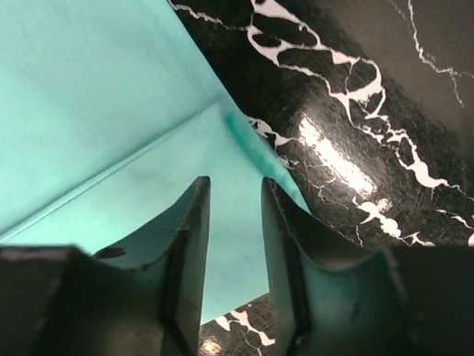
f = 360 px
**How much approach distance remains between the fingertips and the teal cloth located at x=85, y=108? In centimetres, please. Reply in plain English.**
The teal cloth located at x=85, y=108 lies ahead of the gripper tips, along the gripper axis, by 5.5 centimetres.

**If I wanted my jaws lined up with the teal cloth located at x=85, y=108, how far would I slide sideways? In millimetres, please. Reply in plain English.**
Centering the tool tip on the teal cloth located at x=85, y=108 calls for a sideways translation of 80 millimetres left.

